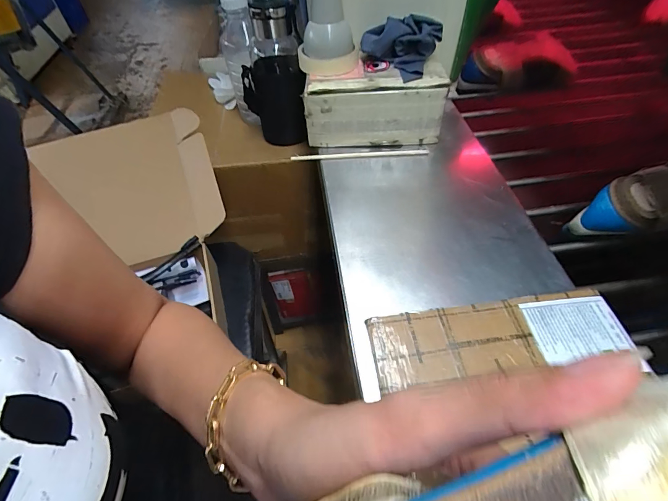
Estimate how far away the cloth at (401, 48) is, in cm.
48.0
